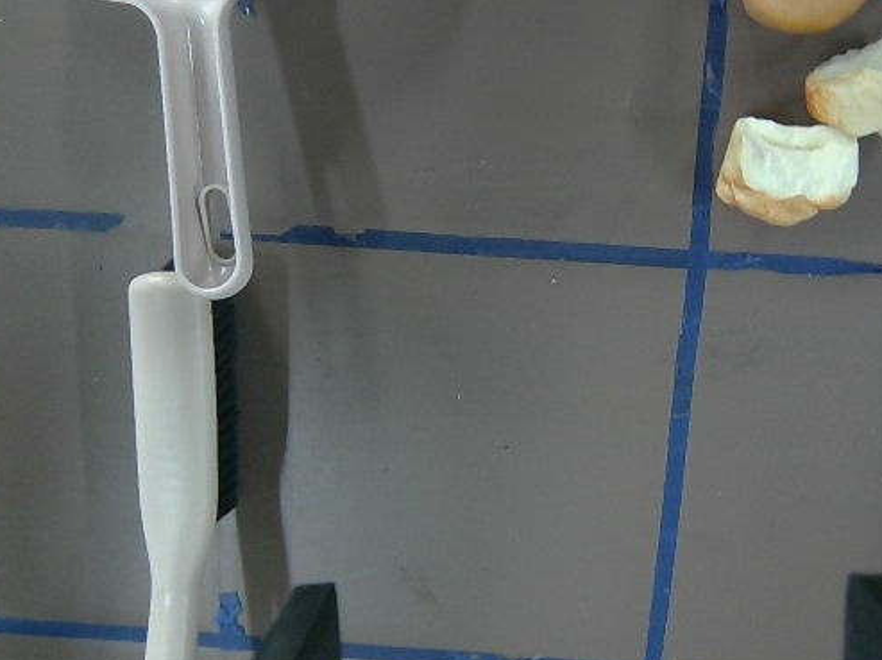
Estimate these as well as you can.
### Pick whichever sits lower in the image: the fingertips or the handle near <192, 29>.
The fingertips are lower in the image.

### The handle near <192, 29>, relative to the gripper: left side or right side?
Left, I think.

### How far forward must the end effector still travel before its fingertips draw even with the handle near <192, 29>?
20 cm.

